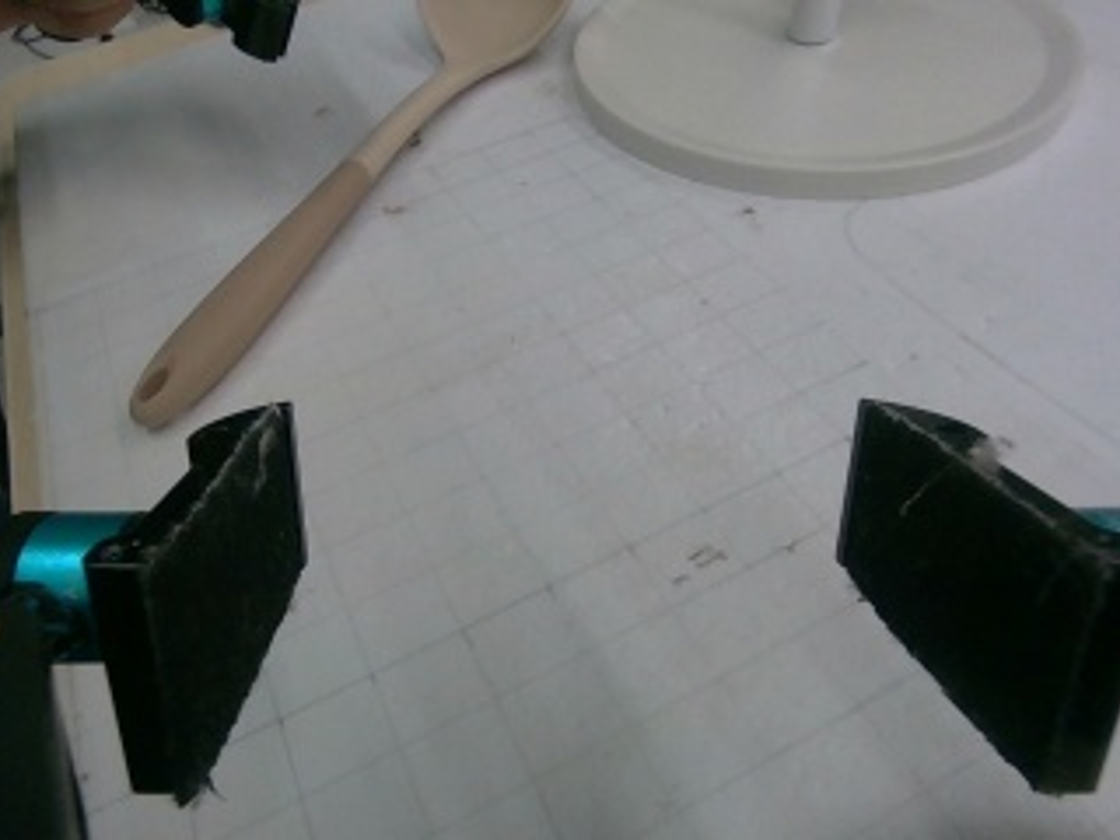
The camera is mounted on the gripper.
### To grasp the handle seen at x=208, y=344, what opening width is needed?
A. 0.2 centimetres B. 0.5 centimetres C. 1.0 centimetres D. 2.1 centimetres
D. 2.1 centimetres

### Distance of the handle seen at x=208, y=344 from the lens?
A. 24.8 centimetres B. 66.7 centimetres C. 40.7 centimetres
A. 24.8 centimetres

